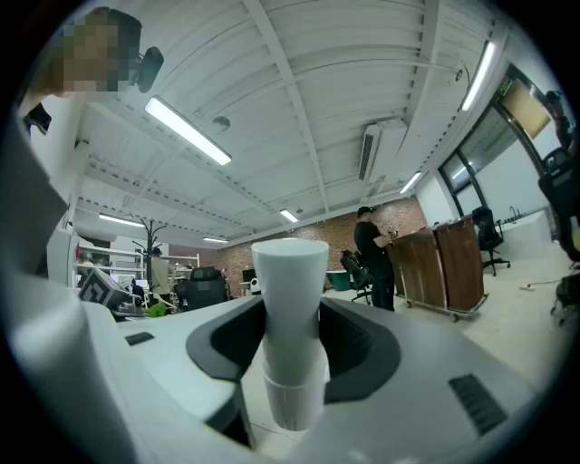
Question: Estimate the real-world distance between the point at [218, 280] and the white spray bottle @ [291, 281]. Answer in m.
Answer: around 1.804 m

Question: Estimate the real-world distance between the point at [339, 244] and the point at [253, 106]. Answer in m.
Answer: around 4.109 m

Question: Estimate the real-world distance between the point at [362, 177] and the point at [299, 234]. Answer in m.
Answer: around 2.795 m

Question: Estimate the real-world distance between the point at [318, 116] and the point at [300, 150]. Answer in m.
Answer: around 0.651 m

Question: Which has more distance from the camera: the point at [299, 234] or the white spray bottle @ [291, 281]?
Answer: the point at [299, 234]

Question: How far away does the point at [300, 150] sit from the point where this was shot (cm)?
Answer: around 209.1 cm

